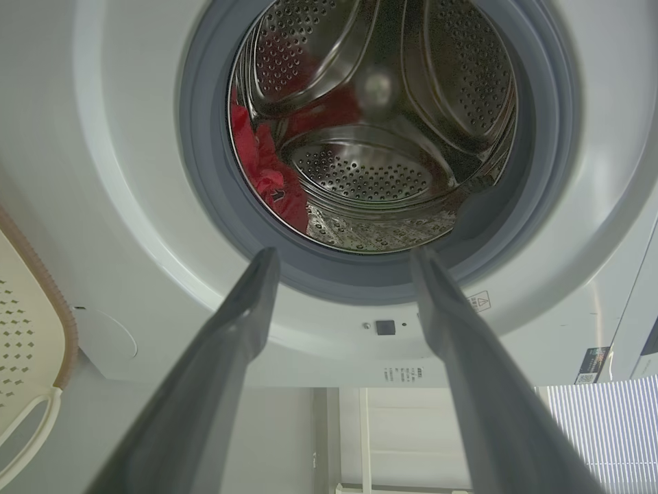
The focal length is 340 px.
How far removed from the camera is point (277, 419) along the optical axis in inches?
48.41

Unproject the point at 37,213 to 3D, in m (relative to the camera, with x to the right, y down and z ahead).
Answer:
(-0.316, -0.036, 0.376)

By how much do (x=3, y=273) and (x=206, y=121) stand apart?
264mm

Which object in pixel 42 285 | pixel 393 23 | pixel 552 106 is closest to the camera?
pixel 552 106

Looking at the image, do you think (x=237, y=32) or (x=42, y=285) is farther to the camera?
(x=42, y=285)

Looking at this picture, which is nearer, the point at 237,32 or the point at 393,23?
the point at 237,32

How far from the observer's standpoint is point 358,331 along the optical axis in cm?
42.1

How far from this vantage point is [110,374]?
541 mm

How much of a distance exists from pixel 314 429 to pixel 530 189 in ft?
5.375

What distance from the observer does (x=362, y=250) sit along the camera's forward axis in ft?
1.426

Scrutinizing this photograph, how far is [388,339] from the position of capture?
0.419 m

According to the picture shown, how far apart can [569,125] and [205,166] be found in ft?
1.057

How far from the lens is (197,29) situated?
0.872ft

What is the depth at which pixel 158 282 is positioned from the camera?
15.79 inches

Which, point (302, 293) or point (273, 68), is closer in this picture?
point (302, 293)

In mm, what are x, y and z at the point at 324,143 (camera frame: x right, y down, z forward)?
(-10, -213, 691)

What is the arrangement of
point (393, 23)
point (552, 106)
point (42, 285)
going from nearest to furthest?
point (552, 106) < point (42, 285) < point (393, 23)

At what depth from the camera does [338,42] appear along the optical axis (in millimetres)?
578

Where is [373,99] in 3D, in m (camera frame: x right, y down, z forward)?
(0.082, -0.275, 0.623)

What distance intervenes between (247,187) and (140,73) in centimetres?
16.4

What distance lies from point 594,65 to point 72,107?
42.6 cm

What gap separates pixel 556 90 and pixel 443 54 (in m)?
0.369

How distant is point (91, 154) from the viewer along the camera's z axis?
32.3 centimetres
